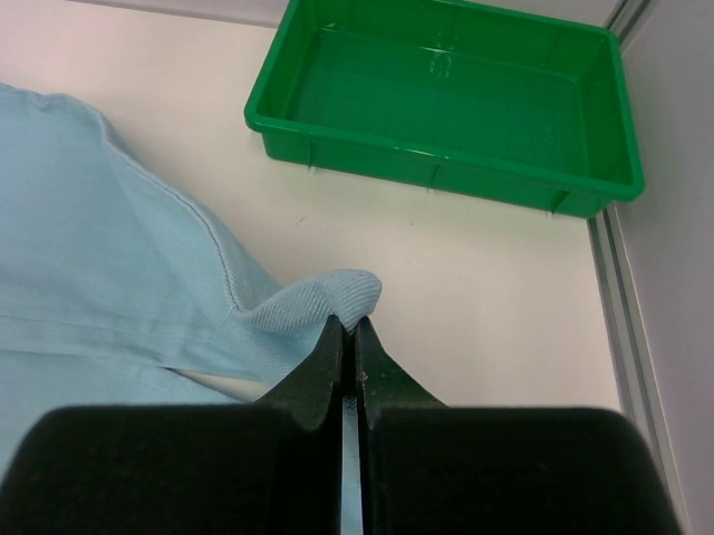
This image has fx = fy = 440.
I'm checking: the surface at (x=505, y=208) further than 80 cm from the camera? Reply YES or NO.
NO
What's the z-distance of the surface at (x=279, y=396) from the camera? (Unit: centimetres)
8.5
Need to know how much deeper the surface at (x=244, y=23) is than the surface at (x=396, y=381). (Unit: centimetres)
44.1
